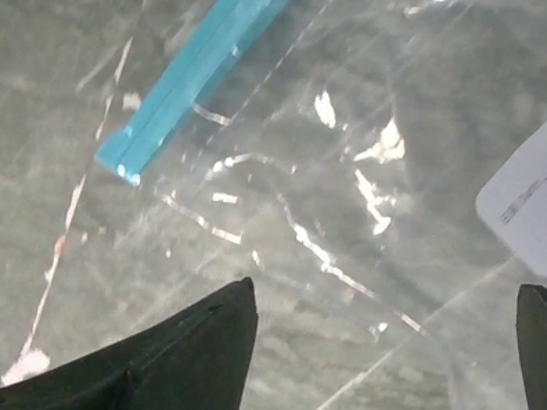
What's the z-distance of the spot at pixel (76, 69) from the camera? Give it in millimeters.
roughly 253 mm

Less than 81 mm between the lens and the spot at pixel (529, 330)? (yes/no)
no

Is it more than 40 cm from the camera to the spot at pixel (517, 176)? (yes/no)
no

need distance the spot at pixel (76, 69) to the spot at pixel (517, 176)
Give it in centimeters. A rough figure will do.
roughly 17 cm

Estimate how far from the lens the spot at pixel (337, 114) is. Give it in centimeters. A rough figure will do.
roughly 22 cm

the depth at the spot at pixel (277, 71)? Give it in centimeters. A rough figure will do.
roughly 23 cm

